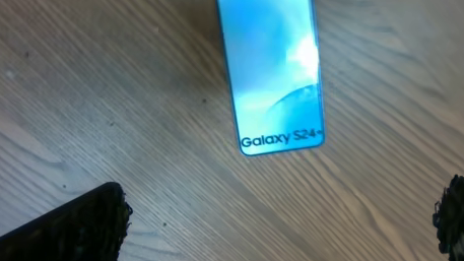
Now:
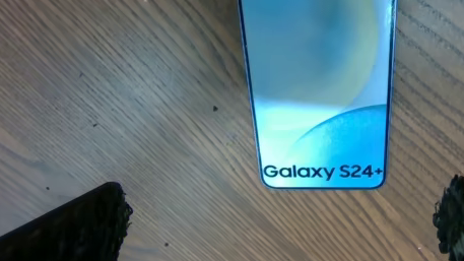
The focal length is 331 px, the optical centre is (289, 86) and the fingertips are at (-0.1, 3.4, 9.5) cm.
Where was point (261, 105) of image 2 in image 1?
[238, 92]
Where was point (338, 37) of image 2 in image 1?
[283, 42]
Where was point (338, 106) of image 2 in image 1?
[287, 87]
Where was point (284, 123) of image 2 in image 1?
[254, 103]
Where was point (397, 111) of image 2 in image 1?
[325, 90]
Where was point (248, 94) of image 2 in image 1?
[227, 87]
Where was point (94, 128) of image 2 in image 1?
[111, 127]
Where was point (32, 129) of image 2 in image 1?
[59, 134]
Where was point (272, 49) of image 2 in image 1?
[243, 53]
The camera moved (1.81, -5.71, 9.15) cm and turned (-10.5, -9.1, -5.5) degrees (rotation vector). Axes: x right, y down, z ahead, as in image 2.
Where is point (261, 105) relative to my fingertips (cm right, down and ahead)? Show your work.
In image 1: (238, 92)
Lens distortion: small
Corrected for the turn = (238, 92) rotated by (10.5, 9.1, 5.5) degrees = (293, 29)
Disparity in y = 29 - 105 = -76 px
Pixels from centre = 29 - 86 = -57 px
Depth = (focal length * move down - pixels from centre * move ahead) / disparity = (331 * (-5.71) - (-57) * 9.15) / (-76) = (-1890.01 - (-521.55)) / (-76) = -1368.46 / (-76) = 18.0 cm
Right of the camera = (x - centre x) * depth / focal length = (261 - 289) * 18.0 / 331 = -1.5 cm
Down from the camera = (y - centre y) * depth / focal length = (105 - 86) * 18.0 / 331 = 1.0 cm
Offset = (right, down, depth) - fingertips = (-1.5, 1.0, 18.0) - (-0.1, 3.4, 9.5) = (-1.4, -2.4, 8.5) cm
If I closed now, would that point be between the fingertips? no
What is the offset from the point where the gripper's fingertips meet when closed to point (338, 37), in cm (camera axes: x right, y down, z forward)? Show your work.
In image 1: (283, 42)
Lens distortion: small
Corrected for the turn = (283, 42) rotated by (10.5, 9.1, 5.5) degrees = (344, -21)
Disparity in y = -21 - 37 = -58 px
Pixels from centre = -21 - 86 = -107 px
Depth = (focal length * move down - pixels from centre * move ahead) / disparity = (331 * (-5.71) - (-107) * 9.15) / (-58) = (-1890.01 - (-979.05)) / (-58) = -910.96 / (-58) = 15.7 cm
Right of the camera = (x - centre x) * depth / focal length = (338 - 289) * 15.7 / 331 = 2.3 cm
Down from the camera = (y - centre y) * depth / focal length = (37 - 86) * 15.7 / 331 = -2.3 cm
Offset = (right, down, depth) - fingertips = (2.3, -2.3, 15.7) - (-0.1, 3.4, 9.5) = (2.4, -5.7, 6.2) cm
If I closed now, would that point be between the fingertips? no
